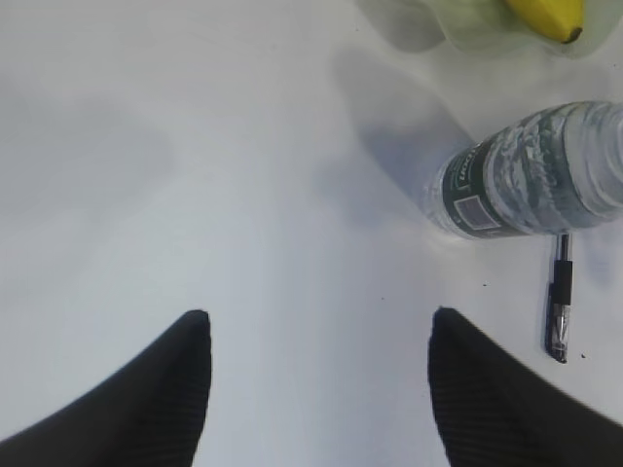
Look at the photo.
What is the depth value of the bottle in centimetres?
20.8 cm

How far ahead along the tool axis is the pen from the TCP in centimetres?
18.4 cm

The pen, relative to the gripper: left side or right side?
right

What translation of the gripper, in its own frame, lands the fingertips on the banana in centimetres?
right: 14.6 cm, then up: 8.0 cm, then forward: 21.8 cm

